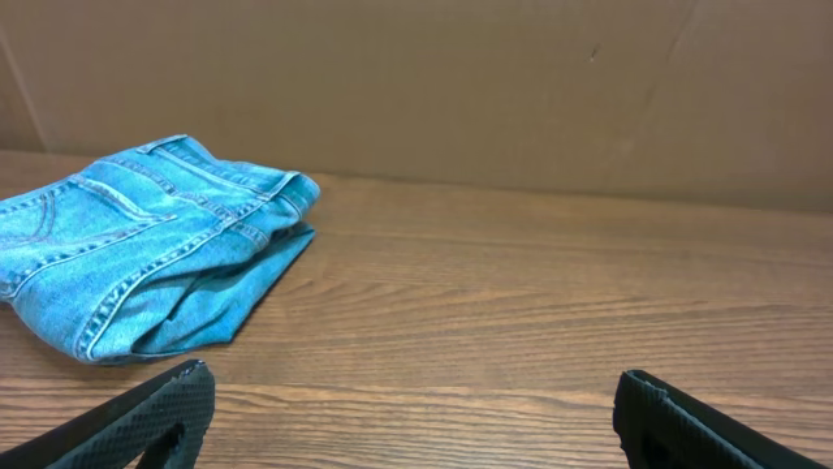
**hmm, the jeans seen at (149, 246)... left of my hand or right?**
Left.

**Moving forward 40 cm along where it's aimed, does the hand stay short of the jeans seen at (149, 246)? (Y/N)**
N.

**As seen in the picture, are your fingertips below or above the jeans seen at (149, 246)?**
Below.

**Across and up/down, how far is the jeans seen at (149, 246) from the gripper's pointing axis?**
Left: 19.8 cm and down: 7.1 cm.

